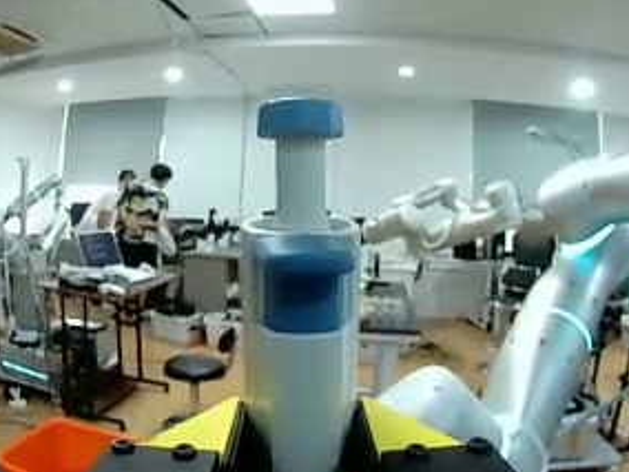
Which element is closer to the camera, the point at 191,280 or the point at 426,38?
the point at 426,38

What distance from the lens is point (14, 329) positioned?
2448 millimetres

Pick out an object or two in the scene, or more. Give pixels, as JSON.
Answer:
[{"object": "blue plunger cap", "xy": [297, 118]}]

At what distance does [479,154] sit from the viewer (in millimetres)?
5086

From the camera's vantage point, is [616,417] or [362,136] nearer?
[616,417]

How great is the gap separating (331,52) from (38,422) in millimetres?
3528

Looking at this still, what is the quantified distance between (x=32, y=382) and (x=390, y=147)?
4211 mm

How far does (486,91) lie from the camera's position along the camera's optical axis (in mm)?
4671

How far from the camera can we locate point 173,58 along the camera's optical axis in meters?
4.001

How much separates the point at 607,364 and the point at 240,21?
409.0cm

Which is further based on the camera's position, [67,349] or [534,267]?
[534,267]

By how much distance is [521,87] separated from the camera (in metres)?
4.399

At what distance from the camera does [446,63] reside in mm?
3904

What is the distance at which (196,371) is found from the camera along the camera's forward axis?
2169 millimetres

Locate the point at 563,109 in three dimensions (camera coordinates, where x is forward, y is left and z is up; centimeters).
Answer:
(495.1, -300.6, 150.0)

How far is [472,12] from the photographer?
298.2 centimetres

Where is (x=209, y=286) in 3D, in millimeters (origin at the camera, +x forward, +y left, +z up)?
(4047, 920, -450)

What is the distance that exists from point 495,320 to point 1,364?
4.436 m
